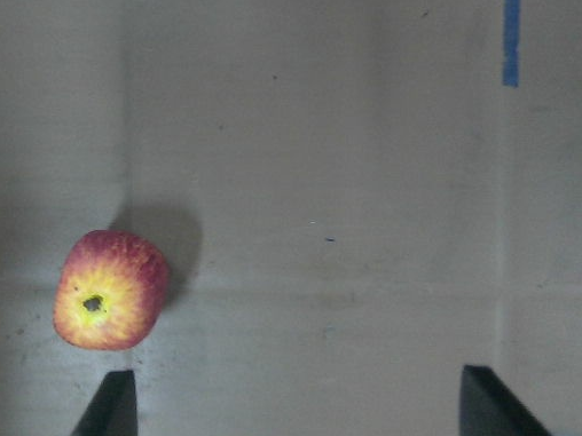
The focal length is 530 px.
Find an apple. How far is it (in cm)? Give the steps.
Location: (109, 299)
Opposite edges: (97, 349), (125, 233)
Size in pixels = √((125 − 97)² + (349 − 233)²) = 119 px
Physical size ≈ 6.7 cm
Distance from the camera = focal length × physical size / size in pixels = 530 × 6.7 / 119 = 29.8 cm
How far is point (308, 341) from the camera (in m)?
0.353
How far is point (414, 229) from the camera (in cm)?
34.7
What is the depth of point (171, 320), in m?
0.356
